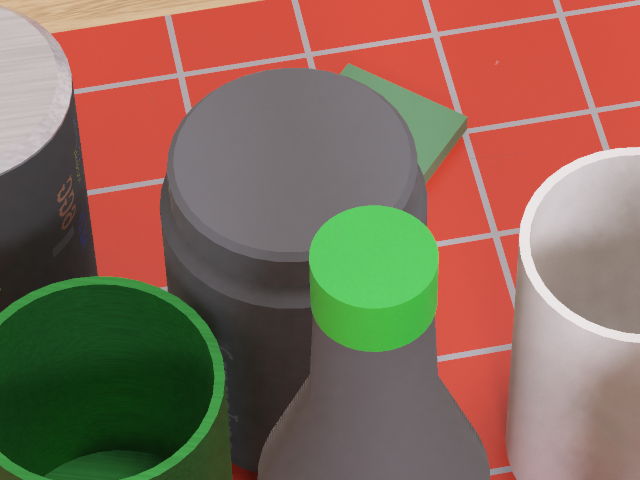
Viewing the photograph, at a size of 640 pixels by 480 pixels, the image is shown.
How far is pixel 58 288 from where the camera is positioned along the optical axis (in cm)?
81.1

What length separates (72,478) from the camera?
875 millimetres

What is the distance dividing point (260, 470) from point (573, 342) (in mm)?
121

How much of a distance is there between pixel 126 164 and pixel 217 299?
161 millimetres

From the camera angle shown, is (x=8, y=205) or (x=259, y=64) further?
(x=259, y=64)

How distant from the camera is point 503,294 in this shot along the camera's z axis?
36.27 inches

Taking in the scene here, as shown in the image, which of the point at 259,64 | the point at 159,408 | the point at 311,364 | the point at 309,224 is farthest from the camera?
the point at 259,64

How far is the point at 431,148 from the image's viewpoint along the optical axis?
0.951m

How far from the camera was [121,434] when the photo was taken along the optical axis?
87.4 centimetres

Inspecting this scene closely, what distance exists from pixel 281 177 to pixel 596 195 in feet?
0.326

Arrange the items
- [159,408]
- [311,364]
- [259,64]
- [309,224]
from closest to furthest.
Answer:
[311,364] < [309,224] < [159,408] < [259,64]

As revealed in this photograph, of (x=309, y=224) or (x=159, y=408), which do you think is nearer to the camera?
(x=309, y=224)

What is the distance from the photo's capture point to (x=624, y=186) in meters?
0.834

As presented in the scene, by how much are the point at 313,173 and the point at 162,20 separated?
0.210 m

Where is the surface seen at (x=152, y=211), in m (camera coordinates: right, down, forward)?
(-0.057, -0.010, 0.945)

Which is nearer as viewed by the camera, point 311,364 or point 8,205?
point 311,364

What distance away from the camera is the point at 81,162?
0.866m

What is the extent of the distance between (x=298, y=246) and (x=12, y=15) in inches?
5.12

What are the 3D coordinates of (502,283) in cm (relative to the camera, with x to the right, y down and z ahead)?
(6.1, 1.4, 92.4)

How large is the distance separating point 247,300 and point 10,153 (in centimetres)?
8.5

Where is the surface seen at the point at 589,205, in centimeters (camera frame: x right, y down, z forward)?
(8.1, -1.0, 83.7)

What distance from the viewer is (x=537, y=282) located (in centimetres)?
79.4

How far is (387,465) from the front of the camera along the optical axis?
2.226ft
